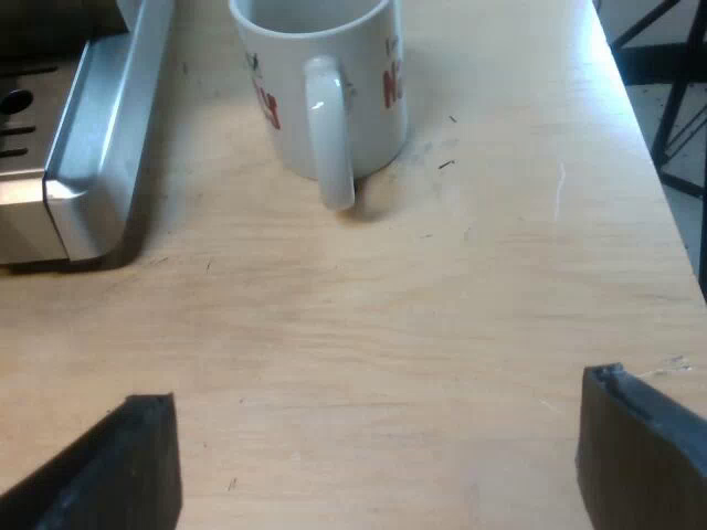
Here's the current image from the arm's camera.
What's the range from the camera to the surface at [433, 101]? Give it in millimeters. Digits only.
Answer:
407
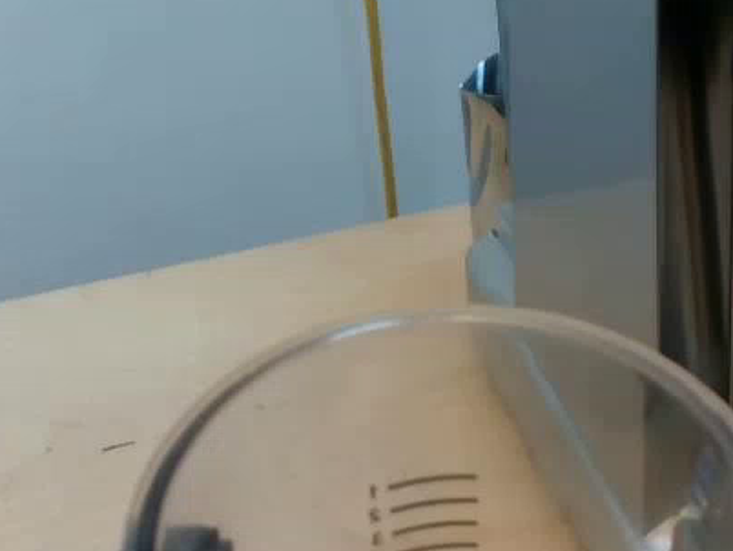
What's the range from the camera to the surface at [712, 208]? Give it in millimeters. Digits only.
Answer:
245
